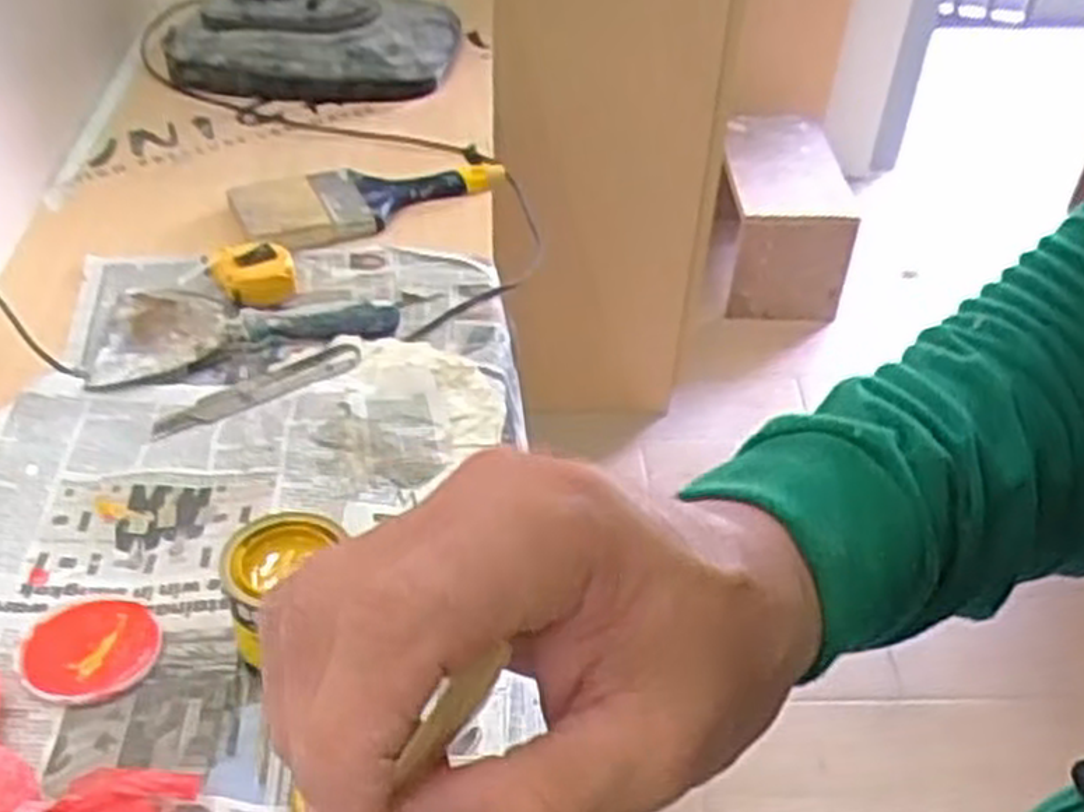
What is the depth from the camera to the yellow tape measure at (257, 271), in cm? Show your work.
Opposite edges: (207, 271), (296, 271)
Real span parallel to the image plane ≈ 7.3 cm
Apparent span = 296 - 207 = 89 px
Focal length ≈ 1110 px
Depth = focal length * real span / apparent span = 1110 * 7.3 / 89 = 91.0 cm
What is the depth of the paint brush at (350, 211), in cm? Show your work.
Opposite edges: (233, 215), (508, 176)
Real span parallel to the image plane ≈ 25.2 cm
Apparent span = sqrt((508 - 233)^2 + (215 - 176)^2) = 278 px
Depth = focal length * real span / apparent span = 1110 * 25.2 / 278 = 100.6 cm
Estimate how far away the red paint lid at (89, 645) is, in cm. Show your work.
Opposite edges: (18, 652), (160, 651)
Real span parallel to the image plane ≈ 8.2 cm
Apparent span = sqrt((160 - 18)^2 + (652 - 651)^2) = 142 px
Depth = focal length * real span / apparent span = 1110 * 8.2 / 142 = 64.1 cm
